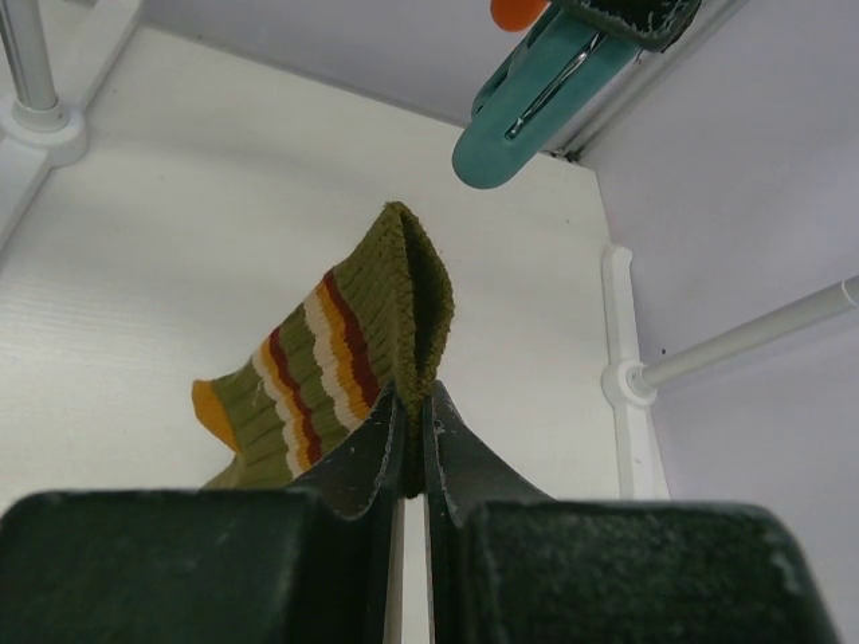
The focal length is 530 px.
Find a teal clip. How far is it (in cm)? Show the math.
Location: (556, 70)
Opposite edges: (455, 169), (593, 30)
Apparent span = √((593 - 455)² + (169 - 30)²) = 196 px
True span ≈ 3.6 cm
Depth = focal length · true span / apparent span = 530 · 3.6 / 196 = 9.7 cm
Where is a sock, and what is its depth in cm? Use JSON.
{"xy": [371, 328], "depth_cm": 15.3}
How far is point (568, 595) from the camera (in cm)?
3.0
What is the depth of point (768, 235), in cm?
51.0
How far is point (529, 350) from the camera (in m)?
0.57
